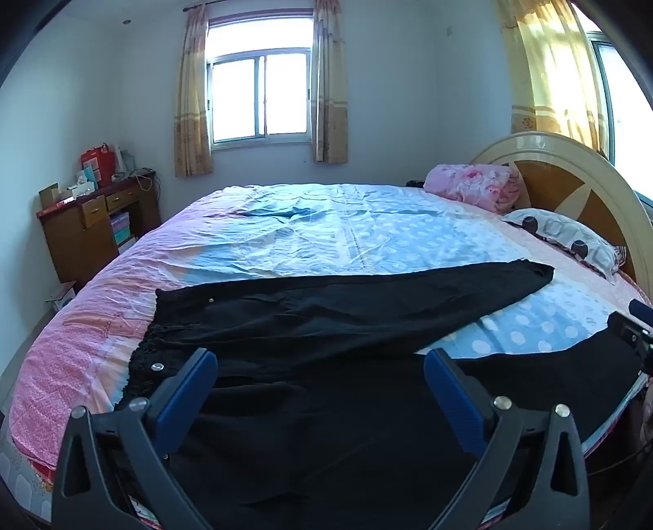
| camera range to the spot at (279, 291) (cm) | 42 |
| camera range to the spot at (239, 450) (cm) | 18 |
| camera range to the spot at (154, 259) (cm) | 48 |
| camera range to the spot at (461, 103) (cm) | 151 |
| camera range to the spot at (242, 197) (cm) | 109 |
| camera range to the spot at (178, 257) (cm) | 51 |
